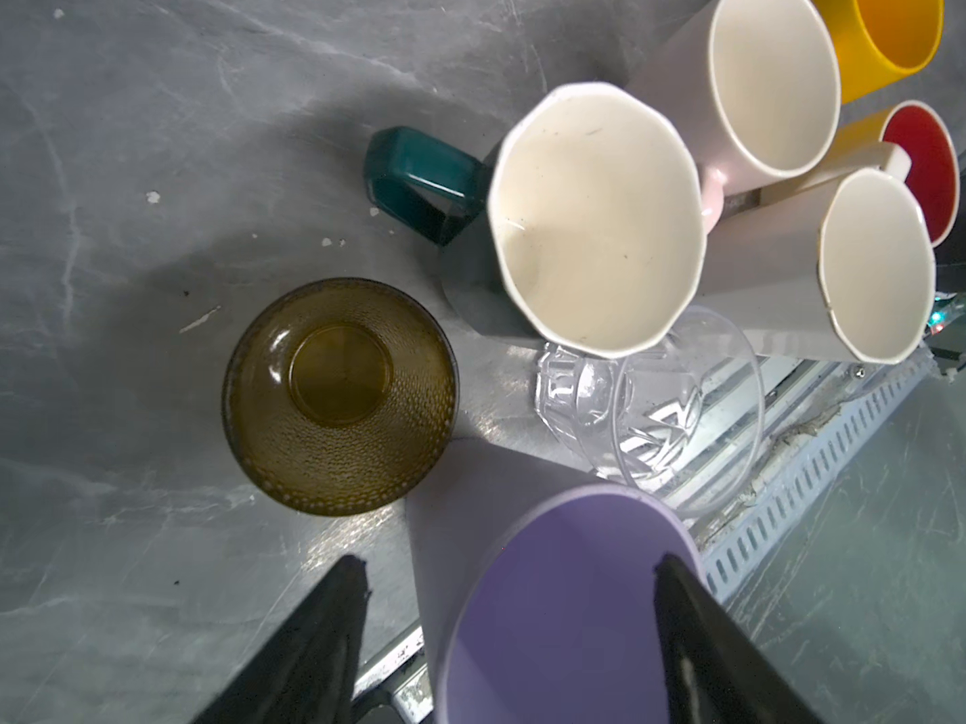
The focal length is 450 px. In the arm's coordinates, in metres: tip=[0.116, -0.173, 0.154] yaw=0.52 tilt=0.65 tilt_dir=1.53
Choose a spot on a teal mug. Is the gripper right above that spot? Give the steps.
Teal mug: pixel (617, 257)
Where the gripper would land: (399, 450)
Error right in the picture ≈ 0.082 m
Error up in the picture ≈ 0.085 m
Picture right, in the arm's axes = (cos(yaw), sin(yaw)) = (cos(0.52), sin(0.52)) = (0.868, 0.497)
Picture up, in the arm's axes = (-sin(yaw), cos(yaw)) = (-0.497, 0.868)
Move = error right × picture right + error up × picture up = 0.082 × (0.868, 0.497) + 0.085 × (-0.497, 0.868) = (0.029, 0.115) m
Goal = tip + move = (0.116, -0.173) + (0.029, 0.115) = (0.145, -0.058) m
Length of the move = √(0.029² + 0.115²) = 0.119 m
Lined up (within 0.02 m)? 0.119 ≥ 0.02, so no
